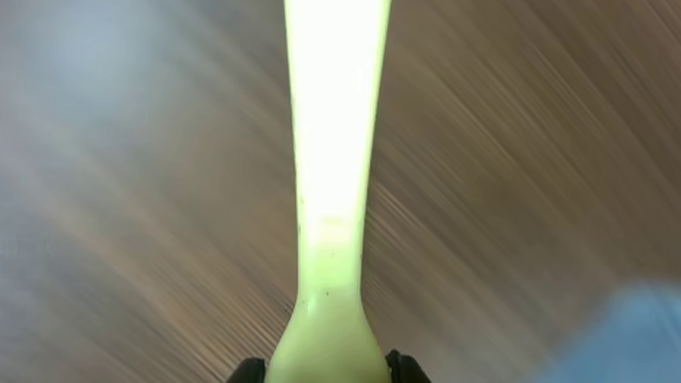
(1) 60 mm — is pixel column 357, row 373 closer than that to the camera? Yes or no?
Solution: No.
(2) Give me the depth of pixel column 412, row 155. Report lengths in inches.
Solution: The distance between the lens and pixel column 412, row 155 is 10.5 in.
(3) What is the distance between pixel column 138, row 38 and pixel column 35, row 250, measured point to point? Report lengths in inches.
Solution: Between pixel column 138, row 38 and pixel column 35, row 250, the distance is 4.5 in.
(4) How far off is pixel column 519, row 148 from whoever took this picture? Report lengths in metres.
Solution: The camera is separated from pixel column 519, row 148 by 0.283 m.
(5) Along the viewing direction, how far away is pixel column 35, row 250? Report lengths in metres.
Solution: Pixel column 35, row 250 is at a depth of 0.220 m.
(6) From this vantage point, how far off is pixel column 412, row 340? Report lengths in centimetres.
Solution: Pixel column 412, row 340 has a depth from the camera of 26.6 cm.
